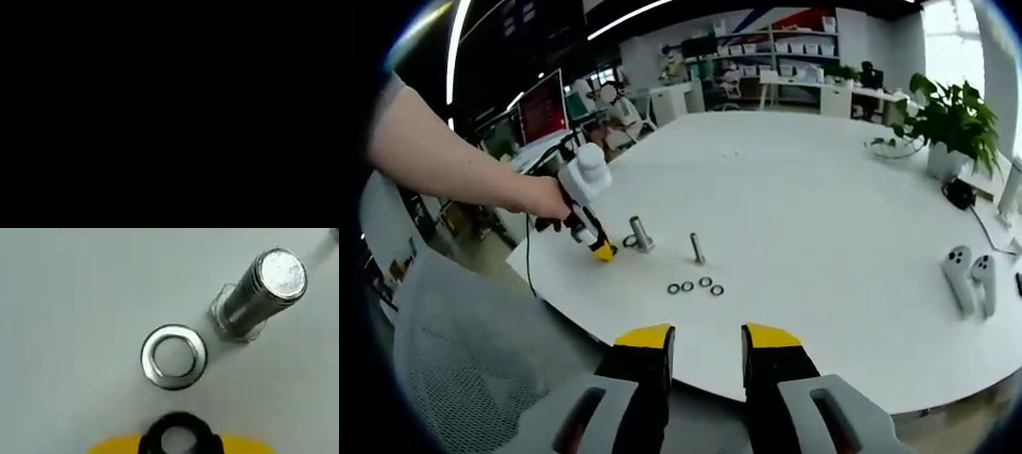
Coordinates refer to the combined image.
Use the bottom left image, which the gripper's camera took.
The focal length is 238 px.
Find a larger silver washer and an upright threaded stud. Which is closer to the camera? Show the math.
Larger silver washer: at (175, 383), depth ≈ 12.8 cm
Upright threaded stud: at (261, 290), depth ≈ 7.0 cm
Depths: 7.0 < 12.8
Closer to the camera: upright threaded stud
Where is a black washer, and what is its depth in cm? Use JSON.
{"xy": [178, 421], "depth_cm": 12.2}
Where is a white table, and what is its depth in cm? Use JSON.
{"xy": [27, 259], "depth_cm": 14.3}
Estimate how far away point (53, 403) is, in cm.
12.8
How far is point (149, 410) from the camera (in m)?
0.13
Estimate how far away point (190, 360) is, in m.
0.13
